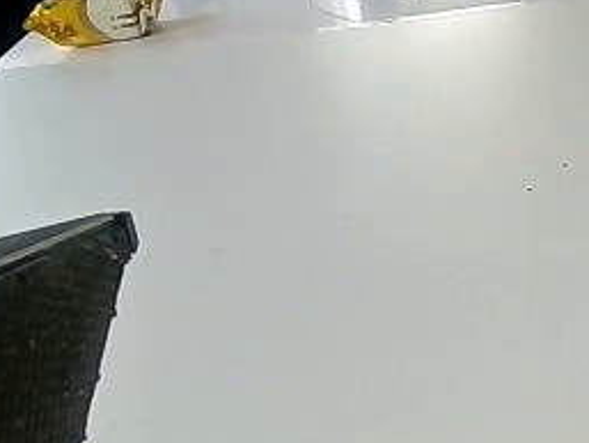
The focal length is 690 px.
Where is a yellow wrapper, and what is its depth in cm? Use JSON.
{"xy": [99, 12], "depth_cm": 53.4}
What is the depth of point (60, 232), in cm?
8.5
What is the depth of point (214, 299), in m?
0.286
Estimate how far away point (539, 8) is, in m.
0.495
